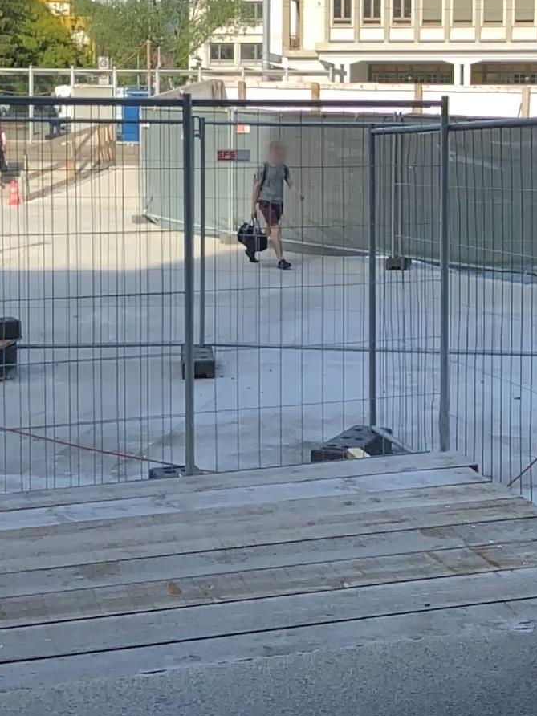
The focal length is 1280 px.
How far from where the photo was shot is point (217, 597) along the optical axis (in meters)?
4.44

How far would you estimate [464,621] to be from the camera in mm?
4173

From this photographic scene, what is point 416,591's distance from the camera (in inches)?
176

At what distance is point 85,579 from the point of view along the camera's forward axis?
15.1 feet

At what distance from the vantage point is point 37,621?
427cm

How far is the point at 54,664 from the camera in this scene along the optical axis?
12.9 feet

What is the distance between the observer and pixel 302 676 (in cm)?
380
